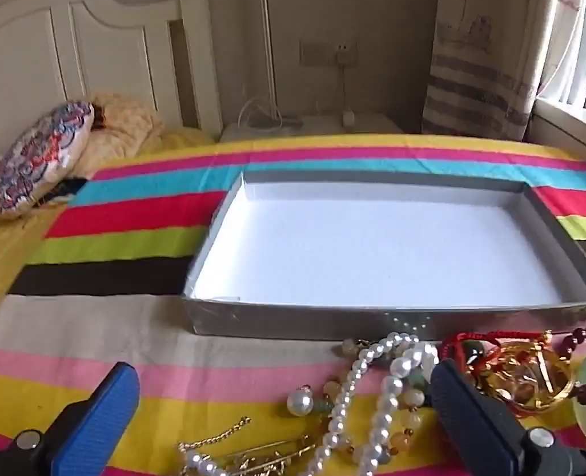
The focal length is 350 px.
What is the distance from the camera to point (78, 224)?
0.342m

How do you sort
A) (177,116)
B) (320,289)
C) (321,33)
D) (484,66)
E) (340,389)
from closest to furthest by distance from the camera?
(340,389) → (320,289) → (484,66) → (321,33) → (177,116)

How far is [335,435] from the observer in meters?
0.140

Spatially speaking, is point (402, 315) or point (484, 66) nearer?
point (402, 315)

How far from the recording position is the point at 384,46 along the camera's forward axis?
967 millimetres

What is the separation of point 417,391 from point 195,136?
97.1 centimetres

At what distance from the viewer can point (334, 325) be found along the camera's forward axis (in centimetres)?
19.0

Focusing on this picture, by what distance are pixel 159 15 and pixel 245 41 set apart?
0.279 m

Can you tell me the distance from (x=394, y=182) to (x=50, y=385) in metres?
0.322

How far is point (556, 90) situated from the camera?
54.9 centimetres

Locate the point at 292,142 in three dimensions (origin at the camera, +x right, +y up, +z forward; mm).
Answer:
(-1, 131, 469)

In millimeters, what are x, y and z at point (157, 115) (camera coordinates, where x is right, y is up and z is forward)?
(-423, 394, 1010)

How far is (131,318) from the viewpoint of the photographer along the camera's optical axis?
0.223m

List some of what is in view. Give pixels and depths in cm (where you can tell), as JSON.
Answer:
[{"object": "pearl necklace", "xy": [369, 462]}, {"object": "shallow grey box", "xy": [401, 320], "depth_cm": 18.4}, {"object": "white headboard", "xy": [47, 33], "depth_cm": 79.5}, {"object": "round patterned cushion", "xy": [41, 159], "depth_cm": 64.7}]

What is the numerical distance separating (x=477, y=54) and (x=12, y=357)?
97.2 centimetres

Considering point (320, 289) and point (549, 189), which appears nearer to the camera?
point (320, 289)

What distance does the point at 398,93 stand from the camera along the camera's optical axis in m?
1.055

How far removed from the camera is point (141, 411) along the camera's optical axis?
0.537 ft
